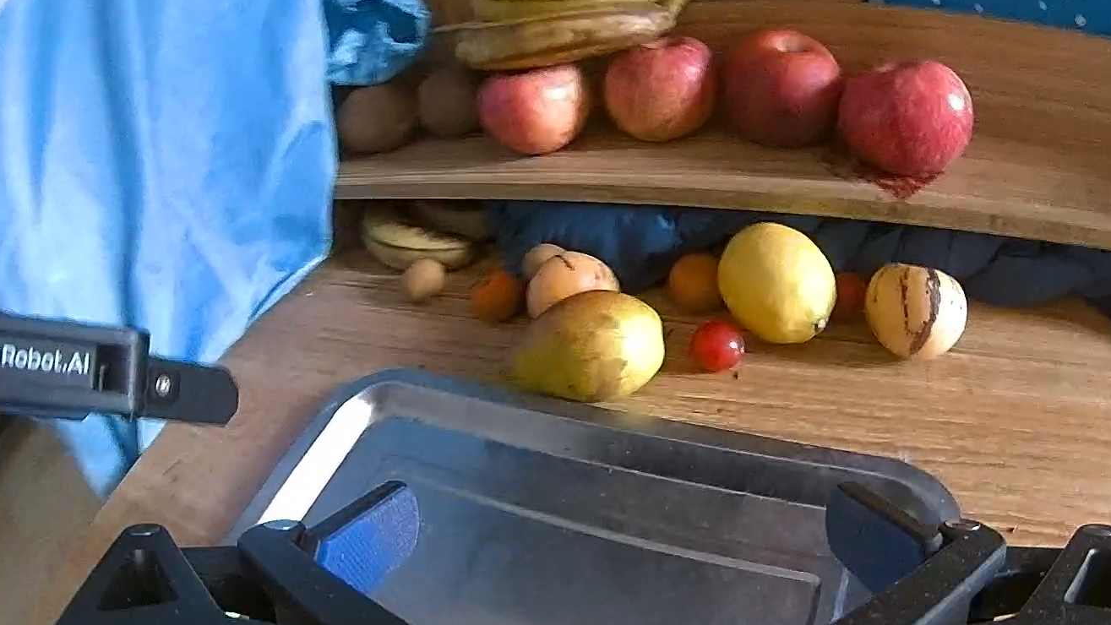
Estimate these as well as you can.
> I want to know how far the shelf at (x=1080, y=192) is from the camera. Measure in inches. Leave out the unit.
10.4
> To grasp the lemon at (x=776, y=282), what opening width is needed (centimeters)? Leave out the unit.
6.2
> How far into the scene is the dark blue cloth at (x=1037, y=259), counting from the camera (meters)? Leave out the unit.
0.282
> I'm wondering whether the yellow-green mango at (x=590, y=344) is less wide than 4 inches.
Yes.
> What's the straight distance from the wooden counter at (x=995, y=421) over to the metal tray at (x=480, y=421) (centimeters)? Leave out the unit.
24.0
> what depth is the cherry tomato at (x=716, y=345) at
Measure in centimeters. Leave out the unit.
29.6
